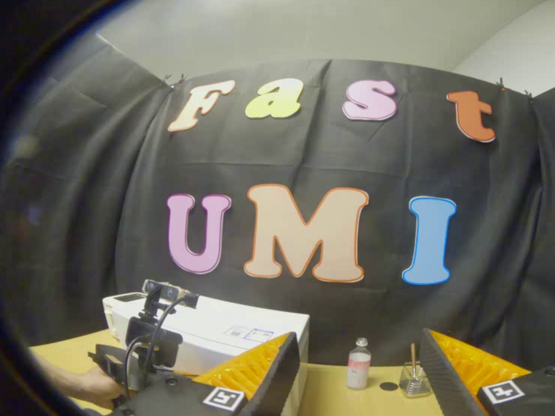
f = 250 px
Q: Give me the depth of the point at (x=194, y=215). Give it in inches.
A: In camera coordinates, the point at (x=194, y=215) has a depth of 32.9 inches.
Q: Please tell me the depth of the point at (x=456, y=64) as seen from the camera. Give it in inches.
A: Along the camera's viewing axis, the point at (x=456, y=64) is 48.4 inches out.
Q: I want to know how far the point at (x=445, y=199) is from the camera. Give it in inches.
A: The point at (x=445, y=199) lies at roughly 23.9 inches from the camera.
